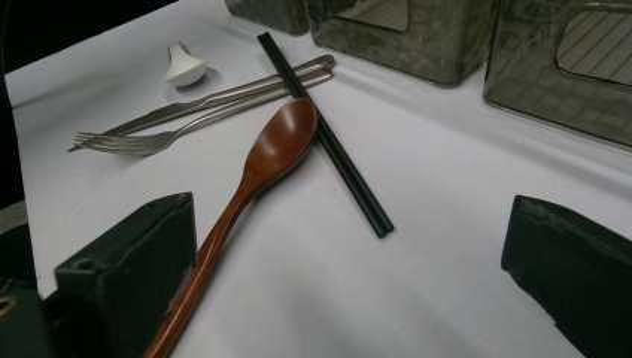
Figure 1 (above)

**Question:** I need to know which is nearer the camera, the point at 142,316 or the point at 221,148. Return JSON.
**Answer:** {"answer": "point at 142,316"}

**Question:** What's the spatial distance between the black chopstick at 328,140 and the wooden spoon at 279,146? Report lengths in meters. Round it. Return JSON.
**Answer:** {"answer_m": 0.03}

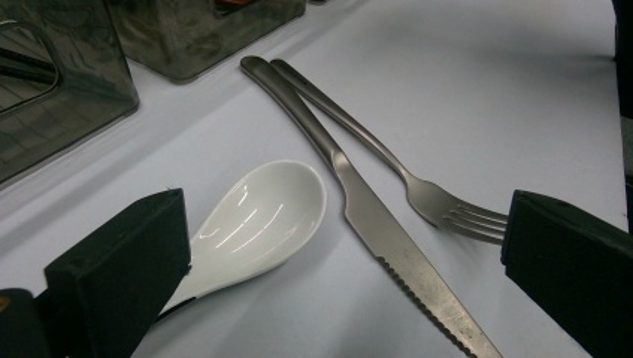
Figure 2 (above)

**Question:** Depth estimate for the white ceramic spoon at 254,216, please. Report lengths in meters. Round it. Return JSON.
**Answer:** {"answer_m": 0.14}

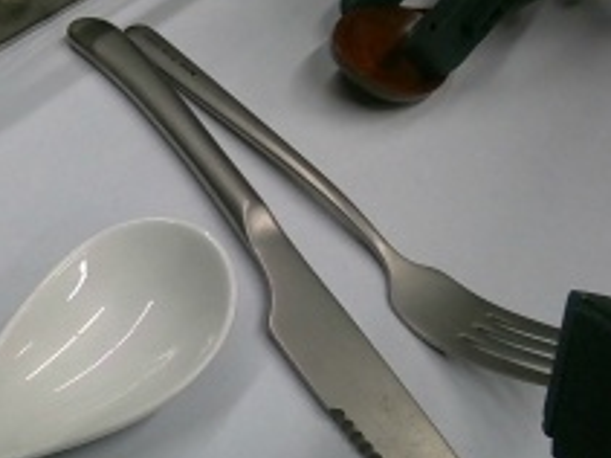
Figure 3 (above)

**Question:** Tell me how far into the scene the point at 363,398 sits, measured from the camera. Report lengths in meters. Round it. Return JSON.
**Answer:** {"answer_m": 0.15}

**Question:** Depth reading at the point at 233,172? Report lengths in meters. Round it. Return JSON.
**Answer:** {"answer_m": 0.18}

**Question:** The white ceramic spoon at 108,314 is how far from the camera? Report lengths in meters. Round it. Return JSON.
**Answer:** {"answer_m": 0.13}

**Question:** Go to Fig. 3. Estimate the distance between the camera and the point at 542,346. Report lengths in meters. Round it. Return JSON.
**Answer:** {"answer_m": 0.17}

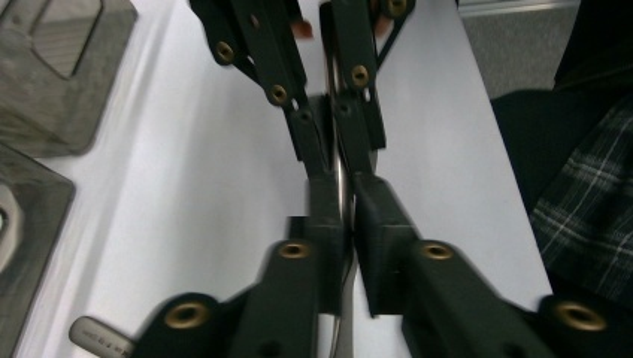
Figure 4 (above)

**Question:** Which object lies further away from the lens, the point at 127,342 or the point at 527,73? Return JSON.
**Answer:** {"answer": "point at 527,73"}

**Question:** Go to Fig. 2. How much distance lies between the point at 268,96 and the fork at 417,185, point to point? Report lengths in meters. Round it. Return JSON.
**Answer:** {"answer_m": 0.11}

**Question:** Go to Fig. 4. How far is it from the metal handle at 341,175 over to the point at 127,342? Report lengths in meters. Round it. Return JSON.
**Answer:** {"answer_m": 0.14}

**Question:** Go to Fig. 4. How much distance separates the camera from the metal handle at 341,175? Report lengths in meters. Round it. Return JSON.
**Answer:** {"answer_m": 0.10}

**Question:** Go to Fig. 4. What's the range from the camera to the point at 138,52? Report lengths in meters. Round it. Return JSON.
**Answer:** {"answer_m": 0.26}

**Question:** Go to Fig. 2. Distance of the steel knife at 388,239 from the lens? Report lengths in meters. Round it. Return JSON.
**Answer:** {"answer_m": 0.15}

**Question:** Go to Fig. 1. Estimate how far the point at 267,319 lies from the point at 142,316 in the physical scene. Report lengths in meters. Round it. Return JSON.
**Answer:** {"answer_m": 0.08}

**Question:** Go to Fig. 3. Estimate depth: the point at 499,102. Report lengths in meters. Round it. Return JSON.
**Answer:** {"answer_m": 0.25}

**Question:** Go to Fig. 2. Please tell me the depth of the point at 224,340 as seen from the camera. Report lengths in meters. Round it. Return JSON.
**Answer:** {"answer_m": 0.12}

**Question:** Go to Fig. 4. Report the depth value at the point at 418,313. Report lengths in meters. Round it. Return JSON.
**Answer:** {"answer_m": 0.07}

